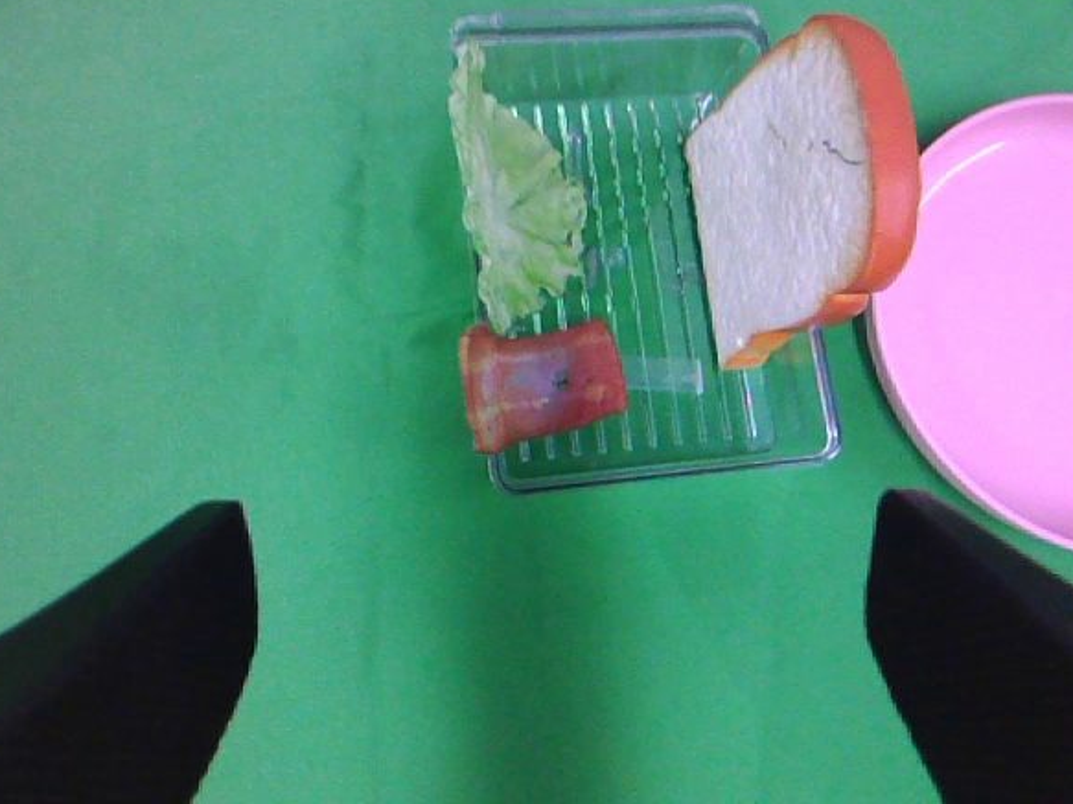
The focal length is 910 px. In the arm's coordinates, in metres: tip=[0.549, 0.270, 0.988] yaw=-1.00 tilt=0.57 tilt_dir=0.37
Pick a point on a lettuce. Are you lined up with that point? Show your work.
Lettuce: pixel (523, 214)
Where the gripper would land: (463, 518)
Gap right in the image ≈ 0.021 m
Gap up in the image ≈ 0.128 m
Image right, in the arm's axes = (cos(yaw), sin(yaw)) = (cos(-1.00), sin(-1.00)) = (0.540, -0.841)
Image up, in the arm's axes = (-sin(yaw), cos(yaw)) = (0.841, 0.540)
Move = gap right × image right + gap up × image up = 0.021 × (0.540, -0.841) + 0.128 × (0.841, 0.540) = (0.119, 0.051) m
Goal = tip + move = (0.549, 0.270) + (0.119, 0.051) = (0.668, 0.321) m
Distance to move = √(0.119² + 0.051²) = 0.129 m
Lined up (within 0.02 m)? 0.129 ≥ 0.02, so no
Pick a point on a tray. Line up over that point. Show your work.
Tray: pixel (619, 85)
Where the gripper would land: (463, 518)
Gap right in the image ≈ 0.064 m
Gap up in the image ≈ 0.193 m
Image right, in the arm's axes = (cos(yaw), sin(yaw)) = (cos(-1.00), sin(-1.00)) = (0.540, -0.841)
Image up, in the arm's axes = (-sin(yaw), cos(yaw)) = (0.841, 0.540)
Move = gap right × image right + gap up × image up = 0.064 × (0.540, -0.841) + 0.193 × (0.841, 0.540) = (0.197, 0.050) m
Goal = tip + move = (0.549, 0.270) + (0.197, 0.050) = (0.746, 0.320) m
Distance to move = √(0.197² + 0.050²) = 0.203 m
Lined up to begin with (within 0.02 m)? 0.203 ≥ 0.02, so no
